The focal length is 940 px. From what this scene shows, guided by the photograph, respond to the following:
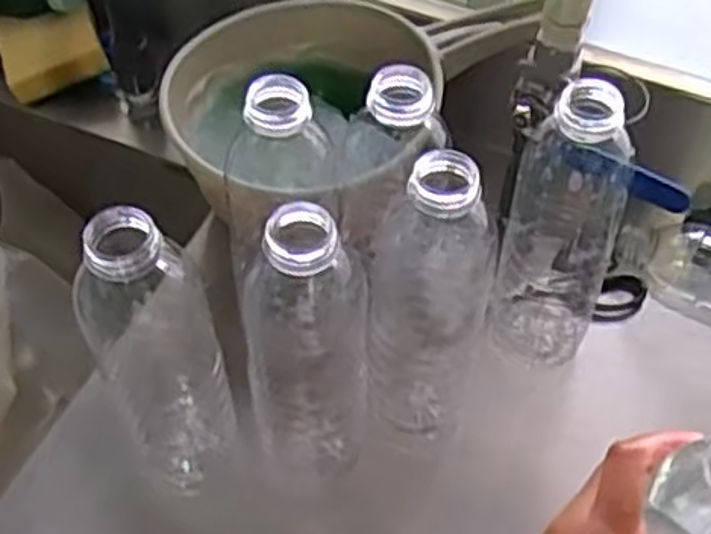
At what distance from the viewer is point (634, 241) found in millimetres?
626

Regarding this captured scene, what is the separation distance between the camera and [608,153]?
1.550 feet

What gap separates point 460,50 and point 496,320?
17.9 cm

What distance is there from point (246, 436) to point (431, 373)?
0.12m

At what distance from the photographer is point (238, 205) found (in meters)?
0.50

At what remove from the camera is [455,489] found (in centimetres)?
56.1

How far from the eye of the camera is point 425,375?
0.57 meters

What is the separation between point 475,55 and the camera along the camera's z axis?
62.2 centimetres

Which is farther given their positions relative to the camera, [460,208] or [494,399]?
[494,399]

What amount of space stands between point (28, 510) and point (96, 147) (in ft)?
0.92

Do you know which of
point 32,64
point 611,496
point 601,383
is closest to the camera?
point 611,496

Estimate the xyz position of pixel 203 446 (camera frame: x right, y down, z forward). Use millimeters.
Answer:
(-90, 107, 562)

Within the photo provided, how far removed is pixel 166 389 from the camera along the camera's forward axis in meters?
0.53

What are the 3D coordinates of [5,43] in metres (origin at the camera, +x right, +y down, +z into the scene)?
(-0.278, -0.178, 0.752)

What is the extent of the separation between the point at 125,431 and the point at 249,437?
7.3 centimetres

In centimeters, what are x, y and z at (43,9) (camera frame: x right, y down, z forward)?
(-25.8, -21.2, 78.1)

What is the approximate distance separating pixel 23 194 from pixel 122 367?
0.31 meters

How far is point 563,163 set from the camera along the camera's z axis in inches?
18.81

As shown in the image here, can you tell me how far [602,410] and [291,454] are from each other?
22.8 centimetres

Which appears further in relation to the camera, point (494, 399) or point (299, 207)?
point (494, 399)

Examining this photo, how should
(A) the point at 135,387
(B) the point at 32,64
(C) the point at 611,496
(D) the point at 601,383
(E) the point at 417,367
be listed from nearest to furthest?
1. (C) the point at 611,496
2. (A) the point at 135,387
3. (E) the point at 417,367
4. (D) the point at 601,383
5. (B) the point at 32,64

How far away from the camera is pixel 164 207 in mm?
695
